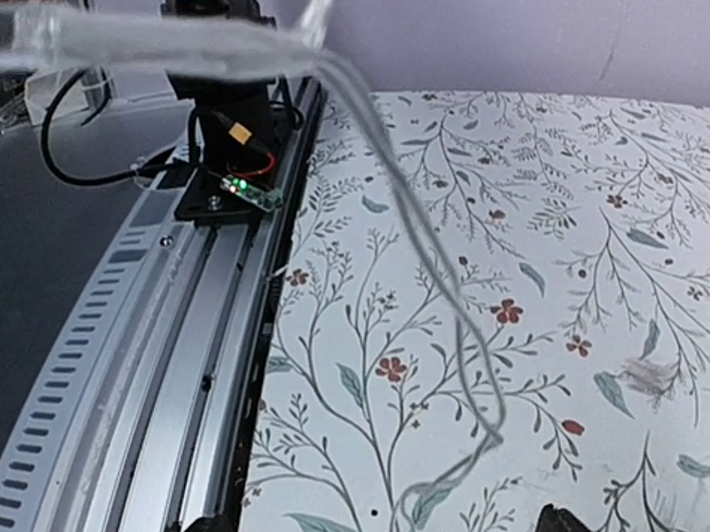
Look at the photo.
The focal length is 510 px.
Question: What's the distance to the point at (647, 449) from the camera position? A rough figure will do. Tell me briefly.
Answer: About 20 cm from the camera.

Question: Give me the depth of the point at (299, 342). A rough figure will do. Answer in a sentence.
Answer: Its depth is about 28 cm.

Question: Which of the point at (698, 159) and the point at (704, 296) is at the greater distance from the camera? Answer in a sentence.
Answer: I'd go with the point at (698, 159).

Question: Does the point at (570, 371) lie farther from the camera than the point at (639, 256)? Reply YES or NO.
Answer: NO

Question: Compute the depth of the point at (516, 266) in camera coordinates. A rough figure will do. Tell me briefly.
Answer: Close to 31 cm.

